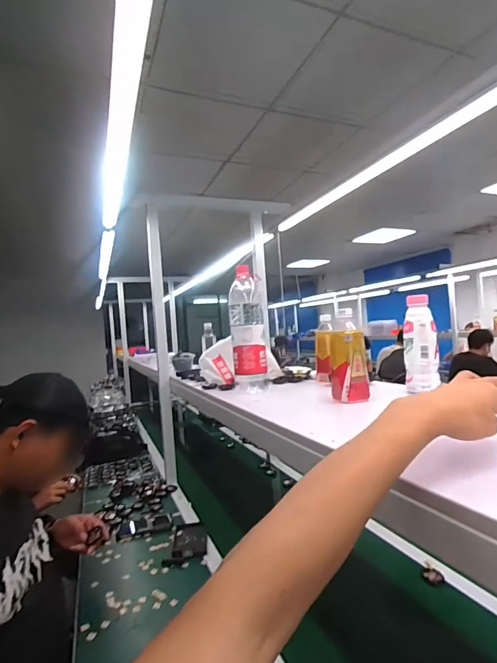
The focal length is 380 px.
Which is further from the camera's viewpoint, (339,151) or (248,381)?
(339,151)

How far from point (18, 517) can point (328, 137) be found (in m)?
2.29

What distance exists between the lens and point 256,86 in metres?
1.87

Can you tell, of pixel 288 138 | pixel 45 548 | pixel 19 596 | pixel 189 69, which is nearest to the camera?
pixel 19 596

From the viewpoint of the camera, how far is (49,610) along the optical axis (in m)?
0.75

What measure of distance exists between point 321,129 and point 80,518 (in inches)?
86.73

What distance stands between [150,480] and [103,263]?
49.82 inches

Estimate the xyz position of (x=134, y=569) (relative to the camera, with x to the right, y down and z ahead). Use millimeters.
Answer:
(-281, 588, 933)

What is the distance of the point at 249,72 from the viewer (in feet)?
5.92

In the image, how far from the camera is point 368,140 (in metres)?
2.19

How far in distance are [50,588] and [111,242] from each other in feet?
4.52

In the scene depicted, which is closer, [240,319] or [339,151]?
[240,319]

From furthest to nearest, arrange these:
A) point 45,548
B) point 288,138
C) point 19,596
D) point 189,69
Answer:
point 288,138, point 189,69, point 45,548, point 19,596

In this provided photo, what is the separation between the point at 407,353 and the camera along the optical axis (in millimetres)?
782

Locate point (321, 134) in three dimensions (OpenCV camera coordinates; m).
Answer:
(0.421, -1.141, 2.191)

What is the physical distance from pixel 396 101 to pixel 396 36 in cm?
28.5

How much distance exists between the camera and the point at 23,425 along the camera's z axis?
757mm

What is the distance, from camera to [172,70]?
1.66 metres

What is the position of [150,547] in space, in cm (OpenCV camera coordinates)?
(-26.7, 58.7, 102.5)

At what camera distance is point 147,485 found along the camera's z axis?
139.3 centimetres

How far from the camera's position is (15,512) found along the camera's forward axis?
794mm

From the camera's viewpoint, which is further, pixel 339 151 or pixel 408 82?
pixel 339 151

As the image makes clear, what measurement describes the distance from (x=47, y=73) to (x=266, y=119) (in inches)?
75.33
